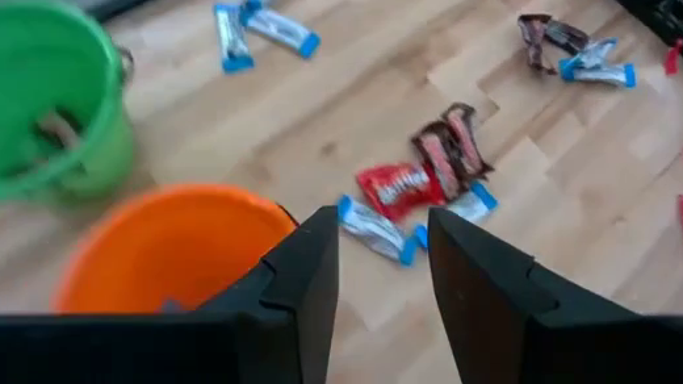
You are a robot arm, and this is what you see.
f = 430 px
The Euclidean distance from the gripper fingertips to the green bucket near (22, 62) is 0.407m.
